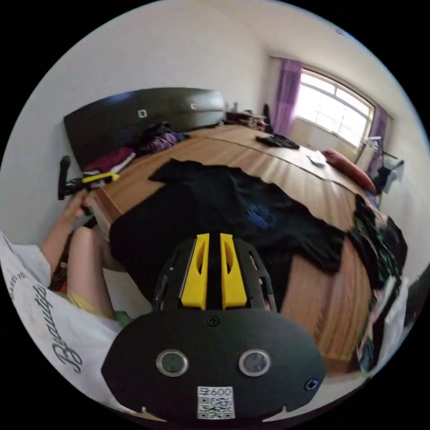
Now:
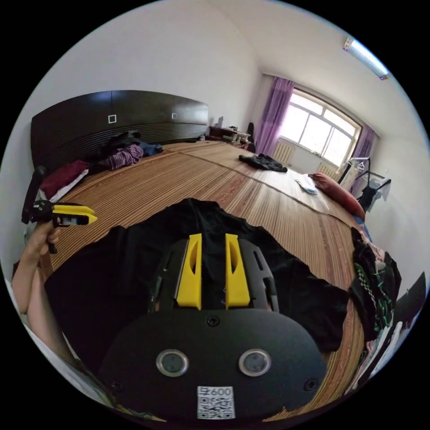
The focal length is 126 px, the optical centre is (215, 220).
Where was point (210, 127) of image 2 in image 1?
[227, 113]
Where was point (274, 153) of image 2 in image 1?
[292, 133]
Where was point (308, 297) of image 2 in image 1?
[307, 227]
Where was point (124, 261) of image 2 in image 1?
[184, 199]
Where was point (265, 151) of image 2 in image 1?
[283, 131]
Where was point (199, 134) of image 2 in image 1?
[217, 120]
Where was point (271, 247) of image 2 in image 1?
[279, 194]
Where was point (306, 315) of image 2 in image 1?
[306, 237]
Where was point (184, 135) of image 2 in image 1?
[205, 121]
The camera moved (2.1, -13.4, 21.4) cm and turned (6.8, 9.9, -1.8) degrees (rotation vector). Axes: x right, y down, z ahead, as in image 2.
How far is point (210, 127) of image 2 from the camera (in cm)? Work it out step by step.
Same point in image 1: (227, 113)
Lens distortion: too large to triangulate
Depth: about 187.5 cm
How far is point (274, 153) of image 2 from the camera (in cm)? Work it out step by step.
Same point in image 1: (292, 133)
Lens distortion: too large to triangulate
Depth: about 342.1 cm
